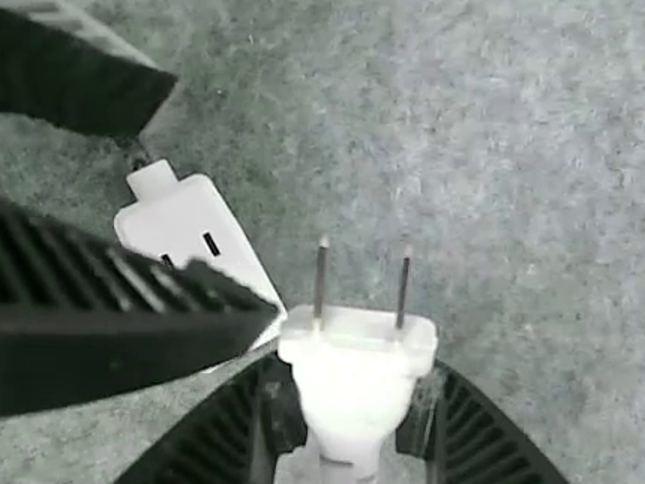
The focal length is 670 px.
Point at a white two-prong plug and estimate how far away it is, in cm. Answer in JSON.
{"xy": [357, 361], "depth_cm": 10.7}
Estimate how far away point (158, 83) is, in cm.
11.1
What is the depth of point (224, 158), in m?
0.197
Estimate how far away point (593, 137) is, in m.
0.227
